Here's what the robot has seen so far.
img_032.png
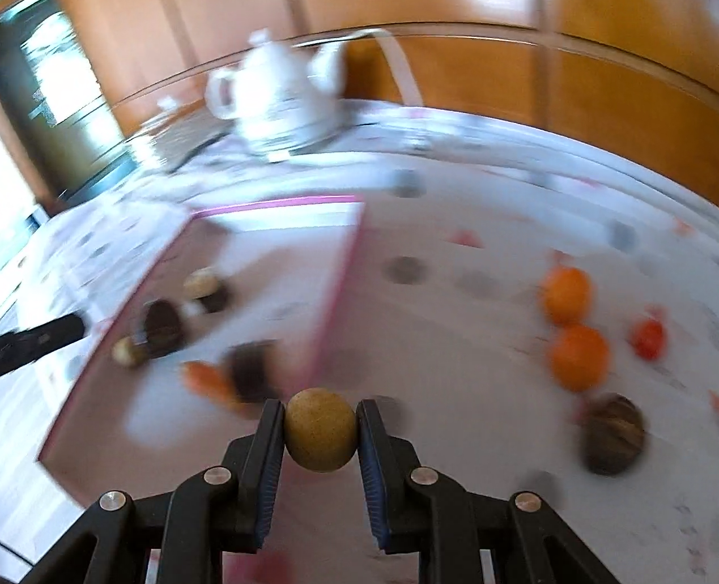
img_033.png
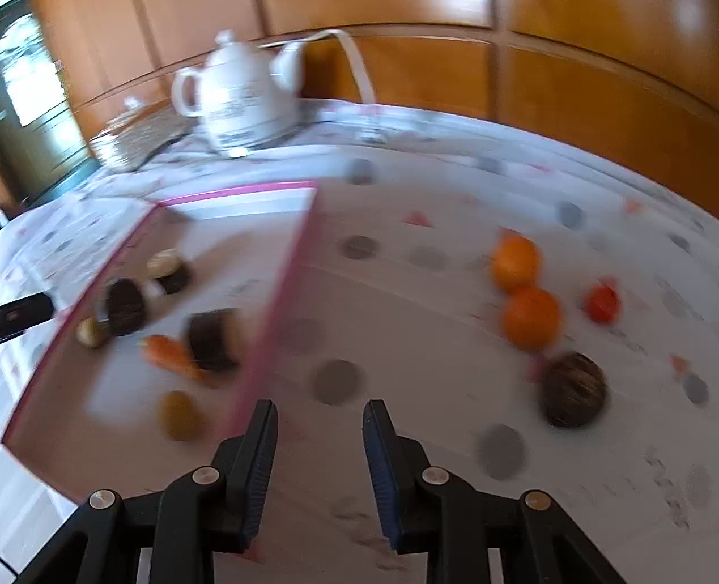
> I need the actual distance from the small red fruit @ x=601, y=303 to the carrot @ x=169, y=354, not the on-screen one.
29.9 cm
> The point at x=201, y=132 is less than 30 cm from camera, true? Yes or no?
no
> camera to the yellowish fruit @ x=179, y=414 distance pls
16.1 cm
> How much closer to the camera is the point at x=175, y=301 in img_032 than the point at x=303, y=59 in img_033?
20.1 cm
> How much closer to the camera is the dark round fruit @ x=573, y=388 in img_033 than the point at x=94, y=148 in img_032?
278.1 cm
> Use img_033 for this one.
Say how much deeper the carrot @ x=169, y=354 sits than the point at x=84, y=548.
15.7 cm
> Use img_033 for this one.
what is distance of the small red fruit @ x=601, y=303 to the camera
20.9 cm
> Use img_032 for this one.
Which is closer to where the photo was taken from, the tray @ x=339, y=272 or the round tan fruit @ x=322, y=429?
the round tan fruit
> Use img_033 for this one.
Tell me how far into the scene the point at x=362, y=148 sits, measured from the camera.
36.0 cm
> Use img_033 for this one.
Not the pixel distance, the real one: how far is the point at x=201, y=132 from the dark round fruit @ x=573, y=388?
71.5 cm
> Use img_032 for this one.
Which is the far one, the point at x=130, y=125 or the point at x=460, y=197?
the point at x=130, y=125
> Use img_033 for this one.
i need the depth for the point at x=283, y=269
22.0 cm
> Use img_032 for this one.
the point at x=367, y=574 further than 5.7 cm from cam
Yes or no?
yes
